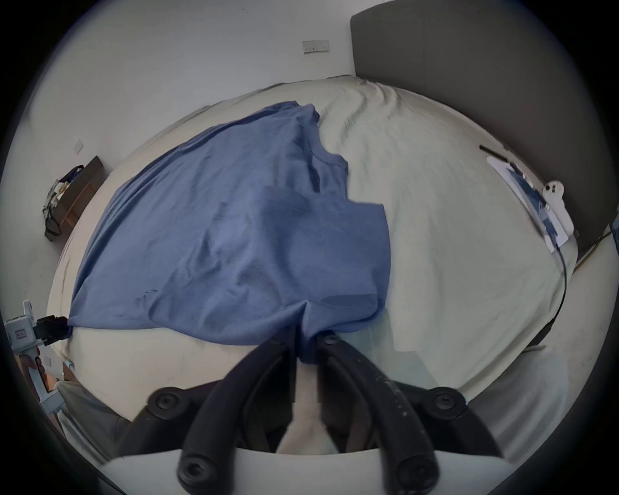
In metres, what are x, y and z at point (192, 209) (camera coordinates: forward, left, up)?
(0.208, 0.156, 0.051)

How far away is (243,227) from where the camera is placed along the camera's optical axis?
0.165m

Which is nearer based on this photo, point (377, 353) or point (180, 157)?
point (377, 353)

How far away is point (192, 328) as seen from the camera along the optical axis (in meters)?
0.129

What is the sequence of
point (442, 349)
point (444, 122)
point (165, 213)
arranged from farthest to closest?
point (444, 122) > point (165, 213) > point (442, 349)

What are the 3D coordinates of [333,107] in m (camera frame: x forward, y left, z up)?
(0.374, -0.060, 0.359)

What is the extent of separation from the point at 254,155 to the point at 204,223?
13.5cm

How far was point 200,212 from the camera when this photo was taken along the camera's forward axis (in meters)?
0.202

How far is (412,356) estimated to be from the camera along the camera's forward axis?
10.0 cm

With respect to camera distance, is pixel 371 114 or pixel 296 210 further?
pixel 371 114

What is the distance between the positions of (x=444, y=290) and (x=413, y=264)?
0.114 feet

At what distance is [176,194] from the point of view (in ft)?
0.786

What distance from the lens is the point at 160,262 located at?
0.575 ft

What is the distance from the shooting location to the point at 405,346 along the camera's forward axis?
0.346ft

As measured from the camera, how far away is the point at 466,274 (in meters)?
0.122

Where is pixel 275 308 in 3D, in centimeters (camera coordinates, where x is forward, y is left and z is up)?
(12.6, 2.4, -4.4)

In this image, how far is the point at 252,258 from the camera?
0.142 metres

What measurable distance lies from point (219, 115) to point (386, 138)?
68.7cm

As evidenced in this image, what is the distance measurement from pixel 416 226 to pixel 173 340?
10.20 inches

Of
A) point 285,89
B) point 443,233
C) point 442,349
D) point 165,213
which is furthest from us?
point 285,89

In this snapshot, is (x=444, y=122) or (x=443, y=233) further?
(x=444, y=122)

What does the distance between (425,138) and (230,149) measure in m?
0.353

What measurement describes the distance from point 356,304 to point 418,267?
0.212ft
